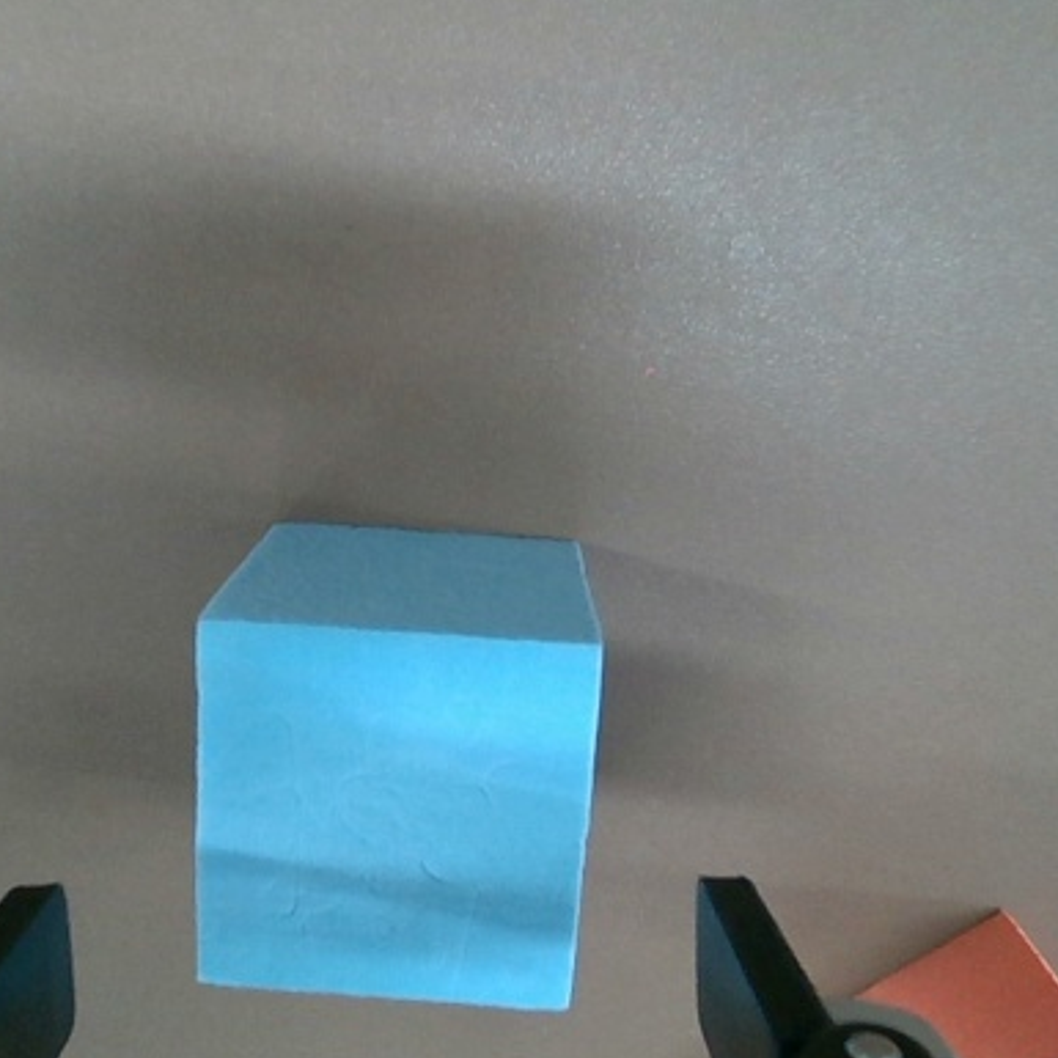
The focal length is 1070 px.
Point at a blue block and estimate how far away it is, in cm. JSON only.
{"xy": [397, 680], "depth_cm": 15.1}
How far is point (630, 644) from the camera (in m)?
0.207
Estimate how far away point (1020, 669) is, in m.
0.204
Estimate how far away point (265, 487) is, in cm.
20.4
